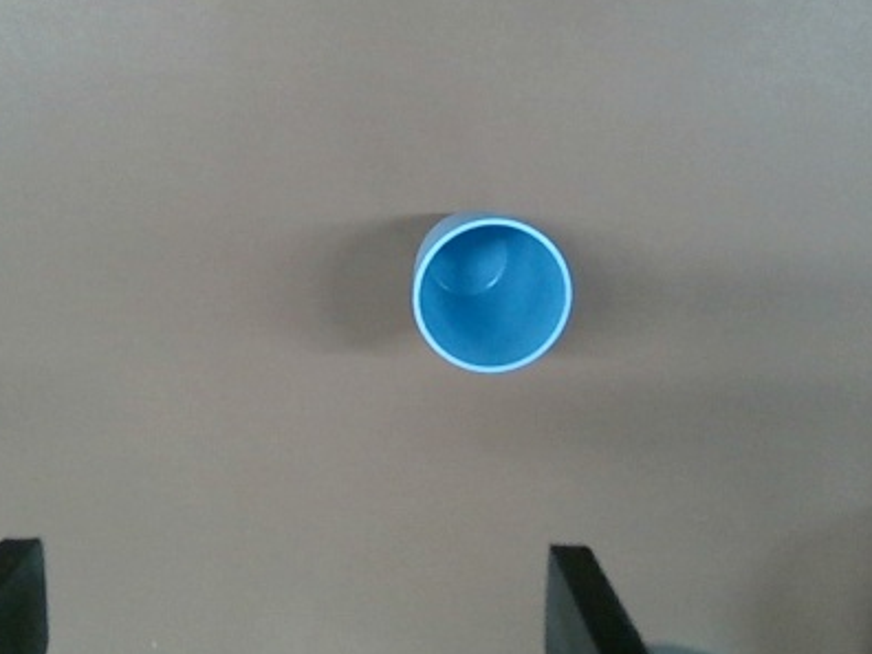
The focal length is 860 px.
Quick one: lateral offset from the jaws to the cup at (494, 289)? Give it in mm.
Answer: 95 millimetres right
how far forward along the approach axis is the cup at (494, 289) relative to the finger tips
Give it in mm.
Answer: 350 millimetres
